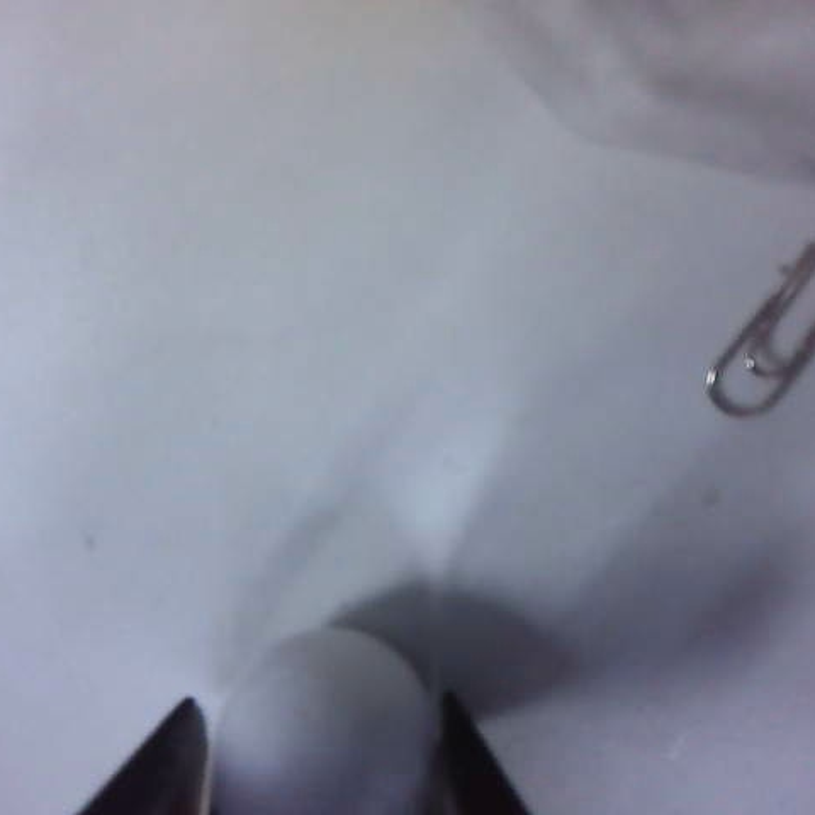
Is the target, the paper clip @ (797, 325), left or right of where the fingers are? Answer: Right
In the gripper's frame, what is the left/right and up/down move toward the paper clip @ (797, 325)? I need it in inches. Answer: Right 2.1 in, up 1.7 in
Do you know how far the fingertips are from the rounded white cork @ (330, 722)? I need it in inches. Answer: Around 0.4 in
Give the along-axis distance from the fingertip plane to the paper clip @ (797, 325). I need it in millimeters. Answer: Around 20 mm
